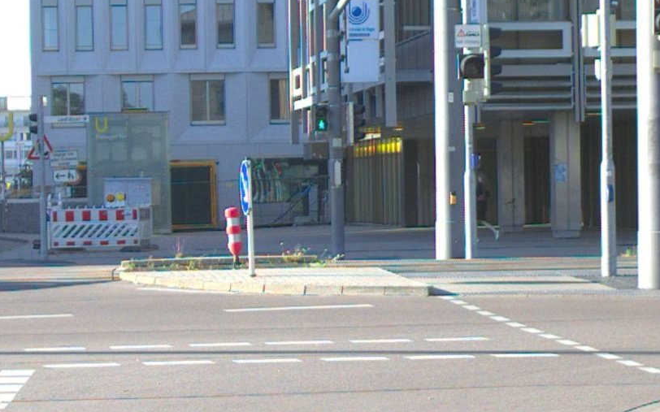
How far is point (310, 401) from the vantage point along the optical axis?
59.1 ft

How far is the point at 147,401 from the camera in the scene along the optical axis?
59.4ft

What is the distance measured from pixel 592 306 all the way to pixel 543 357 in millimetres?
5534

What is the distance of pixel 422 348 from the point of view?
2289 centimetres

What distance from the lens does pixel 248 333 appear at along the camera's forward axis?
80.3 ft

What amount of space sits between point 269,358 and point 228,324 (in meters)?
3.92

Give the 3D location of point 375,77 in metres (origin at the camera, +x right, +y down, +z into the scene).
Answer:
(1.12, -3.08, 67.17)

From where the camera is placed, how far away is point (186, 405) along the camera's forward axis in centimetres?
1784

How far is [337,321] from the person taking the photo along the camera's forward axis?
25.9 meters

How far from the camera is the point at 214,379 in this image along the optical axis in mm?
19821

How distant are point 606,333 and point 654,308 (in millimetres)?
2953

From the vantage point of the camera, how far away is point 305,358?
2158cm

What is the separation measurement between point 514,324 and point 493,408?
7.97 meters

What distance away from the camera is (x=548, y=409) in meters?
17.3

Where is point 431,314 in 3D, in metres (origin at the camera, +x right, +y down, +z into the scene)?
(0.97, 1.03, 26.72)

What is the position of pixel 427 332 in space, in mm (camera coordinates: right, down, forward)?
(848, 1104, 24346)
